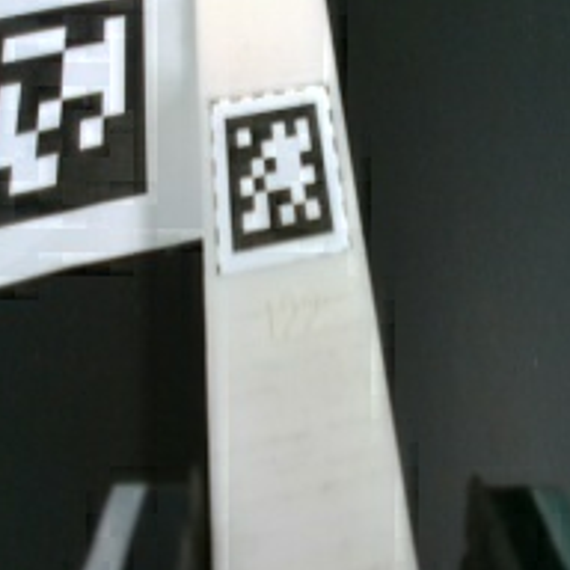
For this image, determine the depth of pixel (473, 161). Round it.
approx. 13 centimeters
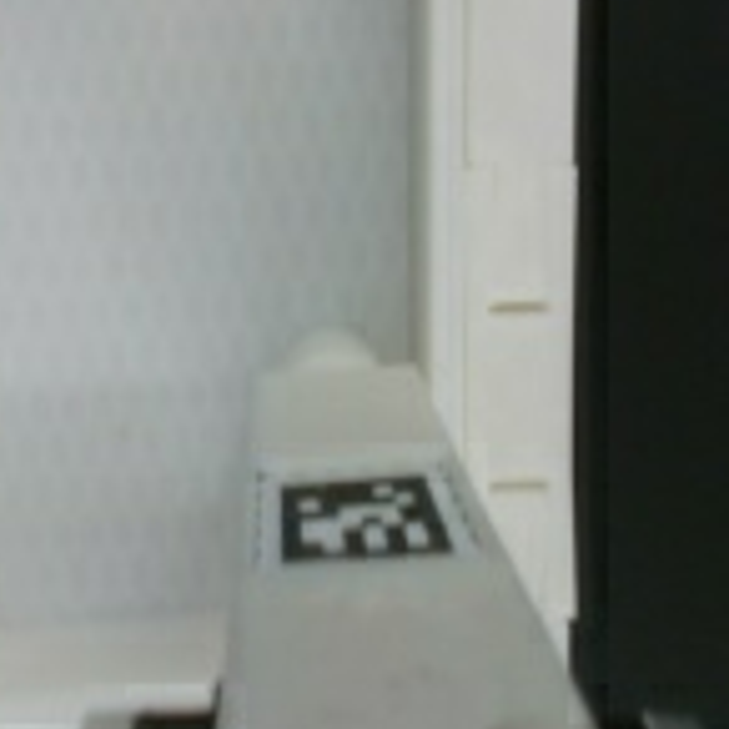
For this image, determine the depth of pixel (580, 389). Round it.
approx. 19 centimeters
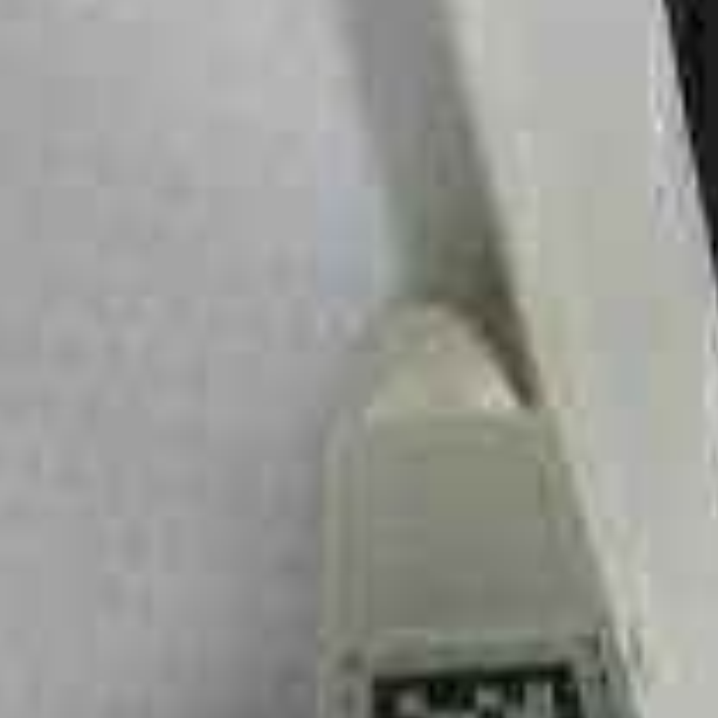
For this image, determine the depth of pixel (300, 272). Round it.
approx. 18 centimeters
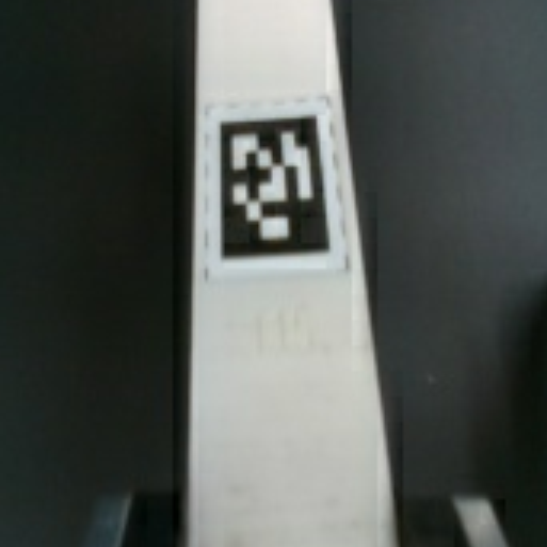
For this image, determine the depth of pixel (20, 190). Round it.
approx. 18 centimeters
